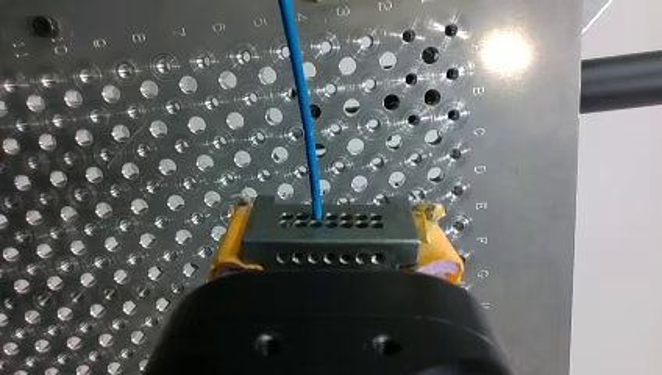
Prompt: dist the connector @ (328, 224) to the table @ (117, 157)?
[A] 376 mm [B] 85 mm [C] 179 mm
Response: C

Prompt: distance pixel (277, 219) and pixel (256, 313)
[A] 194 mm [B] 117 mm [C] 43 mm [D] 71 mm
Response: C

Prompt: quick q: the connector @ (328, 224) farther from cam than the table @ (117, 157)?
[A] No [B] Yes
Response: A

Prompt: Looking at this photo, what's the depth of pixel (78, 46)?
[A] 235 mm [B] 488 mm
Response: A

